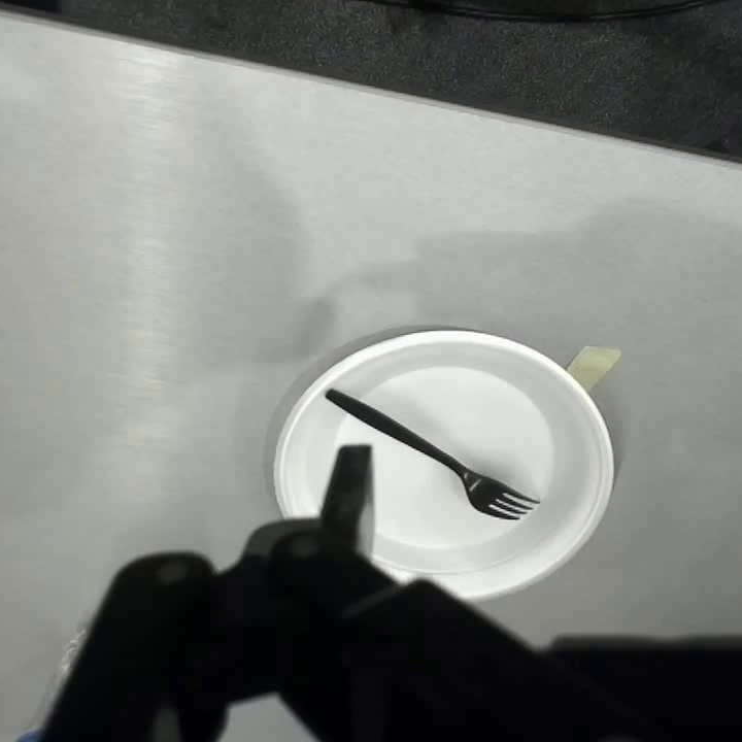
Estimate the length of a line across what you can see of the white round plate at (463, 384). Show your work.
Actual size ≈ 21.6 cm
Opposite edges: (314, 381), (590, 531)
Size in the image = √((590 − 314)² + (531 − 381)²) = 314 px
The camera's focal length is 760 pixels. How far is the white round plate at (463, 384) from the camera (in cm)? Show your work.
Distance from the camera = focal length × actual size / size in the image = 760 × 21.6 / 314 = 52.3 cm
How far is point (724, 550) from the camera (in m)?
0.57
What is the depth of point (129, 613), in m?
0.10
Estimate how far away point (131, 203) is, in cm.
44.2
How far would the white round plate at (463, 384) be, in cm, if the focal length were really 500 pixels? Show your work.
Distance from the camera = focal length × actual size / size in the image = 500 × 21.6 / 314 = 34.4 cm
